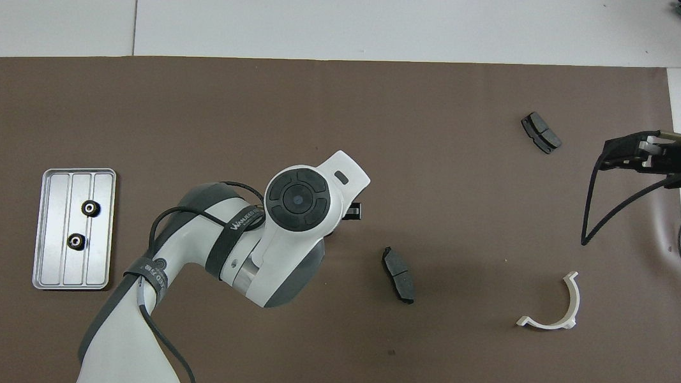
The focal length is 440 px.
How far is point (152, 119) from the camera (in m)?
0.905
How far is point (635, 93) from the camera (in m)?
0.927
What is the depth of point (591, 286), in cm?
86.5
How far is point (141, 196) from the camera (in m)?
0.884
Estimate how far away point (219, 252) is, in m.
0.508
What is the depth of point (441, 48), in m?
0.942
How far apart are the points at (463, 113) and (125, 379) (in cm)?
81.4
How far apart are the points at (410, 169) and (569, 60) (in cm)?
42.8
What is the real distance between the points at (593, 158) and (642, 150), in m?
0.452
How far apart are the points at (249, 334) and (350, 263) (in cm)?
24.3
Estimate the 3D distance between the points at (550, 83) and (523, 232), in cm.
32.8
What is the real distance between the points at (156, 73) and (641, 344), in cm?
112.2
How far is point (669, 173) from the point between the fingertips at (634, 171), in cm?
9.3
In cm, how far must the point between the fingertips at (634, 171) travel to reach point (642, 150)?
11.9
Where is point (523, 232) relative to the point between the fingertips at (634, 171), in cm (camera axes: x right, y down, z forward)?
-1.3, 8.6, 28.8
